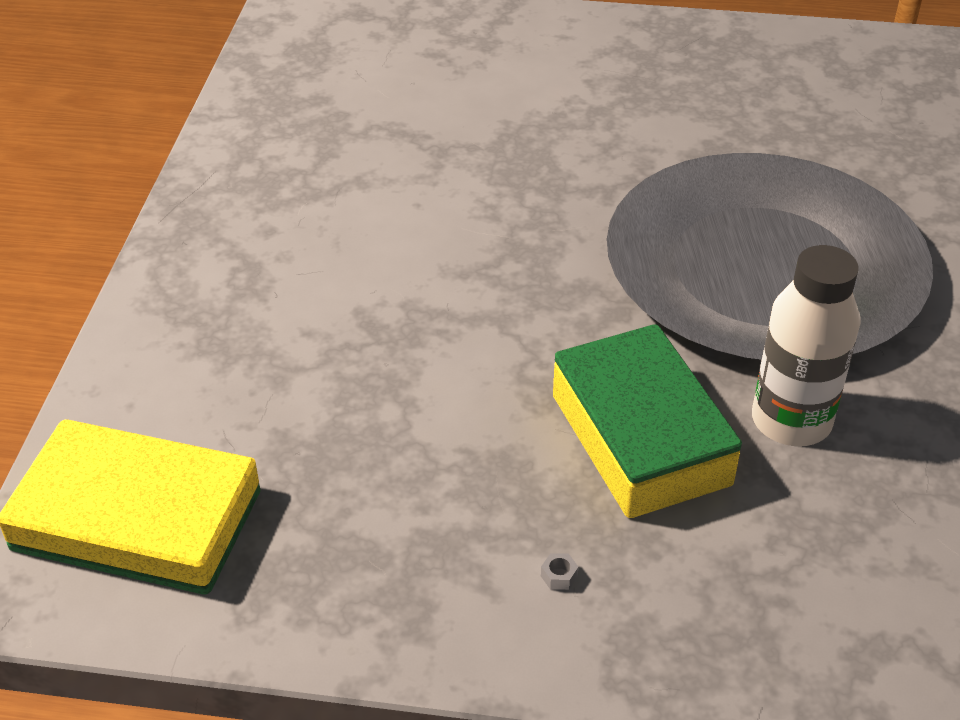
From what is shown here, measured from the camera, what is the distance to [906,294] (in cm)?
81.5

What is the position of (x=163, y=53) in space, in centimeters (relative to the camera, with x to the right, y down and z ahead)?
(-52.8, -51.1, 229.4)

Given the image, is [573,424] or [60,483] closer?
[60,483]

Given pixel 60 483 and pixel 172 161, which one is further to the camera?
pixel 172 161

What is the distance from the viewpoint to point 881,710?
0.63 metres

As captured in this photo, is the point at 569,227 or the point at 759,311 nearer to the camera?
the point at 759,311

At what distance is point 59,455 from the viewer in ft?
2.33

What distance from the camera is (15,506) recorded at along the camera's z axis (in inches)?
27.01

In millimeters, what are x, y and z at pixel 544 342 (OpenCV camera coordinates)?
(38, -10, 807)

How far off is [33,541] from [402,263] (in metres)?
0.29

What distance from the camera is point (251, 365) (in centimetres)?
79.3

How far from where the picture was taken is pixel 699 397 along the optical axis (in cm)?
72.7

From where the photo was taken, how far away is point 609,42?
1039 millimetres

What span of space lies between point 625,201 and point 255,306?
0.795ft

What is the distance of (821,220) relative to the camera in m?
0.88

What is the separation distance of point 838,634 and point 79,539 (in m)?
0.37

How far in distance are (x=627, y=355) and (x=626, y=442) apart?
64 millimetres
